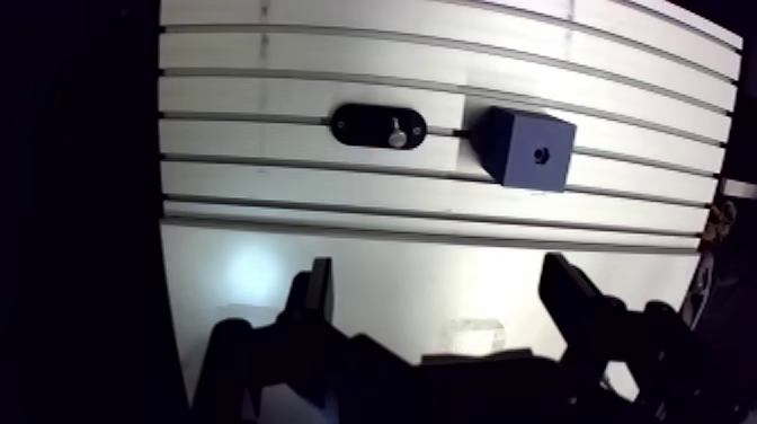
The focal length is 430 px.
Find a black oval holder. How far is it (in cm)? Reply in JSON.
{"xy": [379, 125], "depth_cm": 45.6}
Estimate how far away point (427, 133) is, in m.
0.478
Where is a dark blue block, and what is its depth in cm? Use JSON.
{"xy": [525, 148], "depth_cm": 41.1}
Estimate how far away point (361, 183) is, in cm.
49.2
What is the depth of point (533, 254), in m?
0.526
